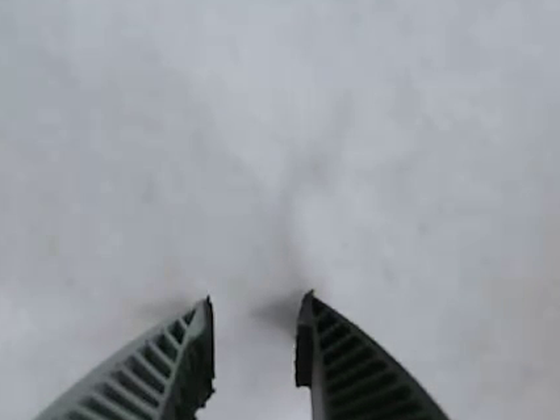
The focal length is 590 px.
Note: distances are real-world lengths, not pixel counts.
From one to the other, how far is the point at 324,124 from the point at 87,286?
0.199ft

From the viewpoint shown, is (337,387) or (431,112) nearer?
(337,387)

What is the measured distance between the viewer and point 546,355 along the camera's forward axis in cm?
13.3

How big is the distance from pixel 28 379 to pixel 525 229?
0.112 meters

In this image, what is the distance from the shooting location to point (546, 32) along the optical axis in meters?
0.116

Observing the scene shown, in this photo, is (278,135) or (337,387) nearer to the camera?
(337,387)

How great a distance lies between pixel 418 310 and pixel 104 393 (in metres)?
0.068

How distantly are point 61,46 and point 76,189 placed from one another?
0.093ft

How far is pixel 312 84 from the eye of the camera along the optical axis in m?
0.117

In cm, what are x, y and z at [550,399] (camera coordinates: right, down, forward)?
(6.0, 4.2, 13.5)

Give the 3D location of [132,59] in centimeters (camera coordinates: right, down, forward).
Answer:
(-2.9, -2.9, 11.4)

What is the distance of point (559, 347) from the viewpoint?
5.21 inches

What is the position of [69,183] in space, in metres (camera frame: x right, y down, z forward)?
(-0.043, -0.006, 0.120)

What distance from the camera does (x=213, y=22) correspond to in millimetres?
113

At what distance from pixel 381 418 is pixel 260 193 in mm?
51

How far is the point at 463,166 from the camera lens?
0.122m

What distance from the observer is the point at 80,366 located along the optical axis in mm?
129

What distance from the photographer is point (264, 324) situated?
0.423ft

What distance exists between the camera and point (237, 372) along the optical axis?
0.131 metres

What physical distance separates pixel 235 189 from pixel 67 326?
0.048 m
